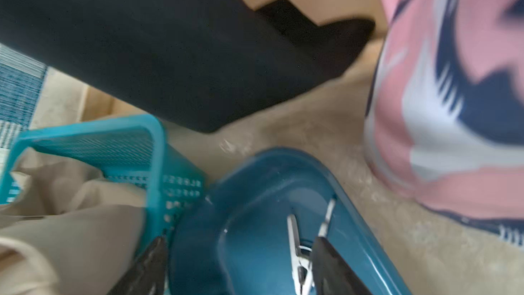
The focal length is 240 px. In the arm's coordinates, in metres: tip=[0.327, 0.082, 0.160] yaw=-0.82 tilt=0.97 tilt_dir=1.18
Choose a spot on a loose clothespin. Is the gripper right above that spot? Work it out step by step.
Loose clothespin: at (299, 257)
Spot straight below the gripper: (327, 237)
Error right in the image ≈ -0.024 m
Error up in the image ≈ -0.016 m
Image right, in the arm's axes = (cos(yaw), sin(yaw)) = (cos(-0.82), sin(-0.82)) = (0.682, -0.731)
Image up, in the arm's axes = (-sin(yaw), cos(yaw)) = (0.731, 0.682)
Move = error right · image right + error up · image up = -0.024 · (0.682, -0.731) + (-0.016) · (0.731, 0.682) = (-0.028, 0.007) m
New position = tip + move = (0.327, 0.082) + (-0.028, 0.007) = (0.299, 0.089) m
Distance to move = √((-0.028)² + 0.007²) = 0.029 m
Lined up (within 0.02 m)? 0.029 ≥ 0.02, so no
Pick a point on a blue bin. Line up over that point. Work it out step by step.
Blue bin: at (263, 171)
Spot straight below the gripper: (327, 237)
Error right in the image ≈ -0.040 m
Error up in the image ≈ 0.051 m
Image right, in the arm's axes = (cos(yaw), sin(yaw)) = (cos(-0.82), sin(-0.82)) = (0.682, -0.731)
Image up, in the arm's axes = (-sin(yaw), cos(yaw)) = (0.731, 0.682)
Move = error right · image right + error up · image up = -0.040 · (0.682, -0.731) + 0.051 · (0.731, 0.682) = (0.010, 0.064) m
New position = tip + move = (0.327, 0.082) + (0.010, 0.064) = (0.337, 0.146) m
Distance to move = √(0.010² + 0.064²) = 0.065 m
Already lined up (within 0.02 m)? 0.065 ≥ 0.02, so no
